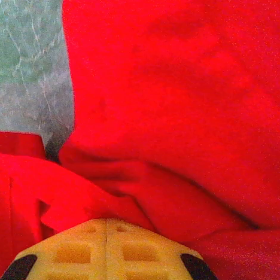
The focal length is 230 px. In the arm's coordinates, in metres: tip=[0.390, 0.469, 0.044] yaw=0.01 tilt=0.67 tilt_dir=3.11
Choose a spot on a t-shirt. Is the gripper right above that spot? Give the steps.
T-shirt: at (183, 88)
Going straight down, the gripper lands at: (131, 205)
Error right in the picture ~ 0.020 m
Error up in the picture ~ 0.057 m
Picture right, in the arm's axes = (cos(yaw), sin(yaw)) = (cos(0.01), sin(0.01)) = (1.000, 0.010)
Picture up, in the arm's axes = (-sin(yaw), cos(yaw)) = (-0.010, 1.000)
Move = error right * picture right + error up * picture up = 0.020 * (1.000, 0.010) + 0.057 * (-0.010, 1.000) = (0.019, 0.057) m
Goal = tip + move = (0.390, 0.469) + (0.019, 0.057) = (0.409, 0.526) m
Distance to move = sqrt(0.019**2 + 0.057**2) = 0.060 m
Lined up (within 0.02 m)? 0.060 >= 0.02, so no
